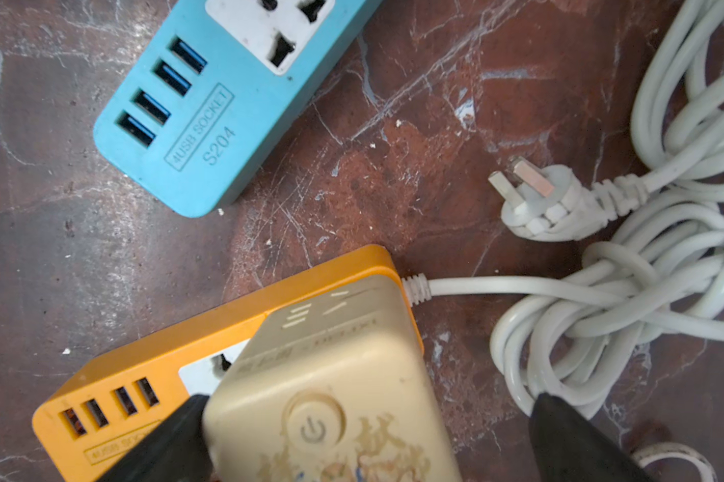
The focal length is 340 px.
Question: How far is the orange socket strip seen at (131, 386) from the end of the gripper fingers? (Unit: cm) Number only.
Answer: 11.0

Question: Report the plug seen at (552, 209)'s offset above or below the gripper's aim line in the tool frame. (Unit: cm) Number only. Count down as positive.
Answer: -2.5

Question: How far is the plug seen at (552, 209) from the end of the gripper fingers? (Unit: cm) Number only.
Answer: 10.3

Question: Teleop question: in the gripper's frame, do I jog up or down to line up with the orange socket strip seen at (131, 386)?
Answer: down

